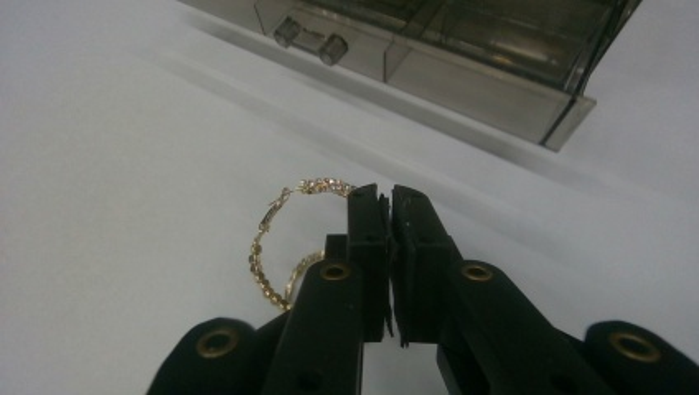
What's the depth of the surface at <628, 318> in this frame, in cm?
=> Approx. 14.1 cm
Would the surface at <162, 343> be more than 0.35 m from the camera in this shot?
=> No
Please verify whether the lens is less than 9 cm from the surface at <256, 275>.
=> No
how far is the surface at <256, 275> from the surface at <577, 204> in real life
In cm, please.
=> Approx. 15.1 cm
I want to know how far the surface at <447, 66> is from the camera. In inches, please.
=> Approx. 5.4 in
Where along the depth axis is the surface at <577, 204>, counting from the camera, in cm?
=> Approx. 16.7 cm
